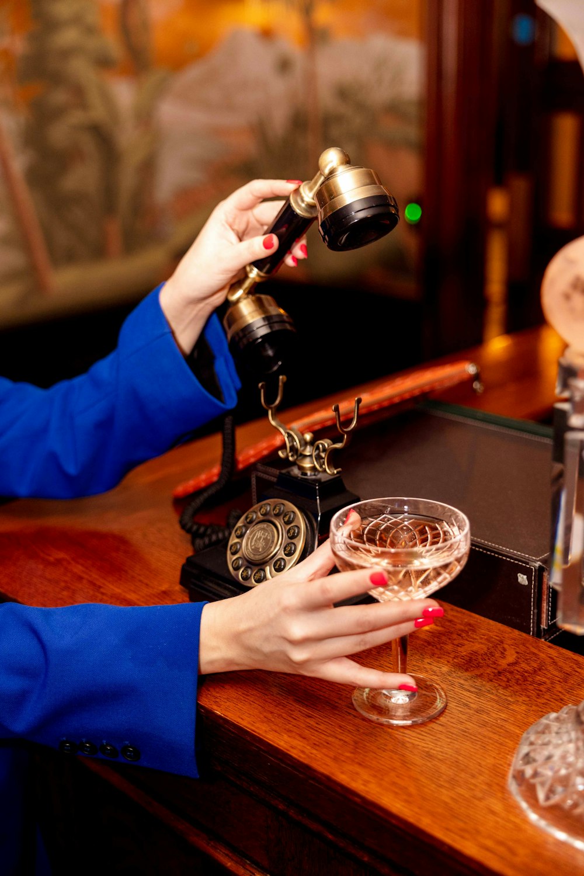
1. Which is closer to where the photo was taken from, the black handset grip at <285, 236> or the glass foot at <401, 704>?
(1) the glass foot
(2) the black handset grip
1
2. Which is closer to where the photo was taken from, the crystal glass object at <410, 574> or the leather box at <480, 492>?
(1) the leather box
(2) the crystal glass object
2
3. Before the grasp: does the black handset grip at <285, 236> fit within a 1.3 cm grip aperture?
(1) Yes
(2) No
2
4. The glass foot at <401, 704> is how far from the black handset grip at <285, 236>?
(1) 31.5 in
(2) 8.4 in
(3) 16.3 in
3
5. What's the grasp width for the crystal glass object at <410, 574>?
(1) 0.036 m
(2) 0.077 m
2
